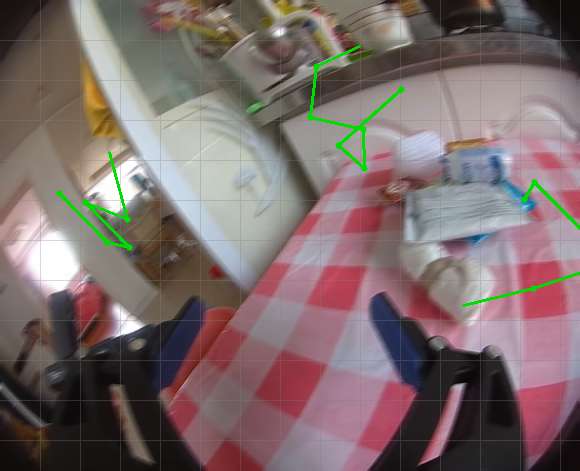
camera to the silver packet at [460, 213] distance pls 157mm or so.
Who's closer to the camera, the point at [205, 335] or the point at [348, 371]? Should be the point at [348, 371].
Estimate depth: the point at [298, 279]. Close to 274mm.
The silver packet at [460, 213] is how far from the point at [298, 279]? I'd say 200mm.
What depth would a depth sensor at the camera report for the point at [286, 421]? Close to 138mm.
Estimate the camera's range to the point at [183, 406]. Its depth is about 188mm.
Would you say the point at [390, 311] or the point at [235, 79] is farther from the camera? Probably the point at [235, 79].
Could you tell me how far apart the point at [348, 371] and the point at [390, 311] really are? Around 99mm, point to point.
